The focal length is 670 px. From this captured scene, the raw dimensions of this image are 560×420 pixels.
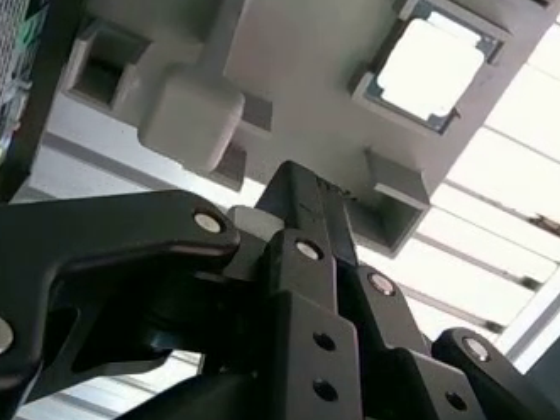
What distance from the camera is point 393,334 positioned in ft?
0.364

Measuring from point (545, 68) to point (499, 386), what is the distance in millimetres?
293

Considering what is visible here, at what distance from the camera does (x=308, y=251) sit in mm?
123

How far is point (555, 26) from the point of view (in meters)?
0.351

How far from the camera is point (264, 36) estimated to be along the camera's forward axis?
347 mm

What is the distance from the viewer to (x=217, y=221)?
0.117 metres

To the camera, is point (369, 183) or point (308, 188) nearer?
point (308, 188)

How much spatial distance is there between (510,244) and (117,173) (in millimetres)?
243

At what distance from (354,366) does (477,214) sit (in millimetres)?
334

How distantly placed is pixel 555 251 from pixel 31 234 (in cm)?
39.0

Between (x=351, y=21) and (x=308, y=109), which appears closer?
(x=351, y=21)

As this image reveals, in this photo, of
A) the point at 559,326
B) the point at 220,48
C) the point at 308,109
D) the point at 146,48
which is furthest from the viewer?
the point at 559,326

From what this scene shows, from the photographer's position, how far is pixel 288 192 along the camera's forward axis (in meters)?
0.152

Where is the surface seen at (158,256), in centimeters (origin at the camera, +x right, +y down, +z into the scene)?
(-1.8, 0.7, 10.0)

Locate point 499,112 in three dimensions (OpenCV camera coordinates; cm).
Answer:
(12.0, -5.3, 37.3)

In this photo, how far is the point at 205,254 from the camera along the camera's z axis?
106mm

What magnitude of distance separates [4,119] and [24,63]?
3.0 cm

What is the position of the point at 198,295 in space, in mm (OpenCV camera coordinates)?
(-13, 14, 108)

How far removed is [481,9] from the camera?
13.32 inches

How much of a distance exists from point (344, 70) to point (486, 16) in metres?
0.075

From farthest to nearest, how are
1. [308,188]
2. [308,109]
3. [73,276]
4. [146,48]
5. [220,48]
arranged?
[308,109]
[146,48]
[220,48]
[308,188]
[73,276]

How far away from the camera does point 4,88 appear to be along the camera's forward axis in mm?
307

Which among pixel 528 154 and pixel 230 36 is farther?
pixel 528 154
